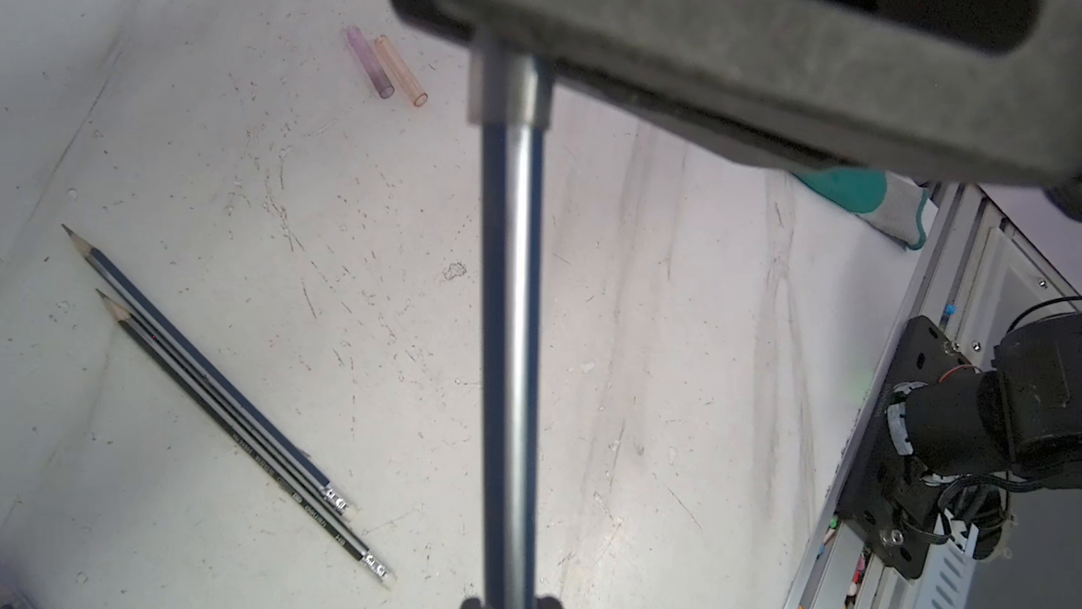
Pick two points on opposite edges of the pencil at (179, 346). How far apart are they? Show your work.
Physical size ≈ 18.2 cm
Opposite edges: (68, 235), (352, 518)
Apparent size = √((352 - 68)² + (518 - 235)²) = 401 px
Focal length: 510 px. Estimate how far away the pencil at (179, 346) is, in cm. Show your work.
Distance = focal length × physical size / apparent size = 510 × 18.2 / 401 = 23.1 cm
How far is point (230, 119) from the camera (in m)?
0.287
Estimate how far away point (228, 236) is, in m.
0.268
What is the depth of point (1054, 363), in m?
0.292
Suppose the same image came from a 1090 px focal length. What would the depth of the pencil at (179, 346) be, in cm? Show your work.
Distance = focal length × physical size / apparent size = 1090 × 18.2 / 401 = 49.5 cm
